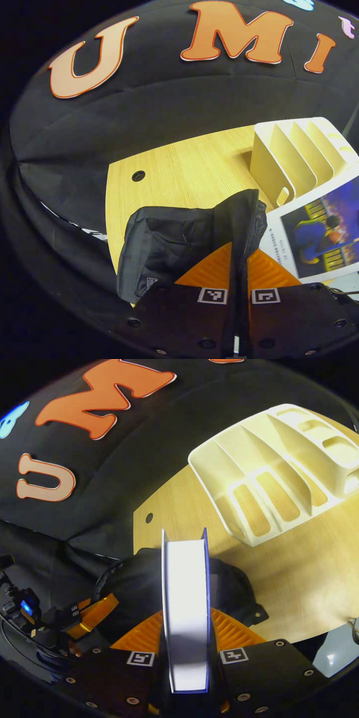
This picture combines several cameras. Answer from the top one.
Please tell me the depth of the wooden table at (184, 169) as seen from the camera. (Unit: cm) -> The wooden table at (184, 169) sits about 60.0 centimetres away.
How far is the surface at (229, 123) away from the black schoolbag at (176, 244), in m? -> My estimate is 0.611 metres.
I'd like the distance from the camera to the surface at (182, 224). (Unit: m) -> It's 0.390 metres away.
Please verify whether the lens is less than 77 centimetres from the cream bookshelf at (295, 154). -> yep
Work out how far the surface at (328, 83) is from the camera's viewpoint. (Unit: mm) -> About 435 millimetres from the camera.
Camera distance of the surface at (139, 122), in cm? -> Estimated at 56.0 centimetres.
